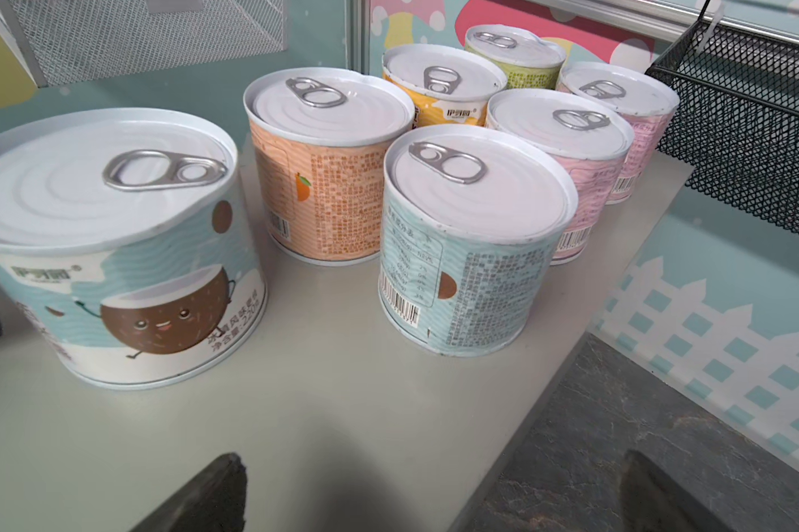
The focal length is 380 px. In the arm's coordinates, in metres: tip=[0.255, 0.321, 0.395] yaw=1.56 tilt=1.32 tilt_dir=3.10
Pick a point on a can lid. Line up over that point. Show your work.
Can lid: at (566, 124)
Where the gripper would land: (412, 528)
Error right in the image ≈ 0.068 m
Error up in the image ≈ 0.152 m
Image right, in the arm's axes = (cos(yaw), sin(yaw)) = (cos(1.56), sin(1.56)) = (0.011, 1.000)
Image up, in the arm's axes = (-sin(yaw), cos(yaw)) = (-1.000, 0.011)
Move = error right × image right + error up × image up = 0.068 × (0.011, 1.000) + 0.152 × (-1.000, 0.011) = (-0.151, 0.070) m
Target = tip + move = (0.255, 0.321) + (-0.151, 0.070) = (0.104, 0.391) m
Distance to move = √((-0.151)² + 0.070²) = 0.166 m
Lined up already (within 0.02 m)? 0.166 ≥ 0.02, so no
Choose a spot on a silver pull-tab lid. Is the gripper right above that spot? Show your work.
Silver pull-tab lid: at (430, 154)
Where the gripper would land: (412, 528)
Error right in the image ≈ -0.001 m
Error up in the image ≈ 0.106 m
Image right, in the arm's axes = (cos(yaw), sin(yaw)) = (cos(1.56), sin(1.56)) = (0.011, 1.000)
Image up, in the arm's axes = (-sin(yaw), cos(yaw)) = (-1.000, 0.011)
Move = error right × image right + error up × image up = -0.001 × (0.011, 1.000) + 0.106 × (-1.000, 0.011) = (-0.106, 0.000) m
Target = tip + move = (0.255, 0.321) + (-0.106, 0.000) = (0.149, 0.321) m
Distance to move = √((-0.106)² + 0.000²) = 0.106 m
Lined up (within 0.02 m)? 0.106 ≥ 0.02, so no
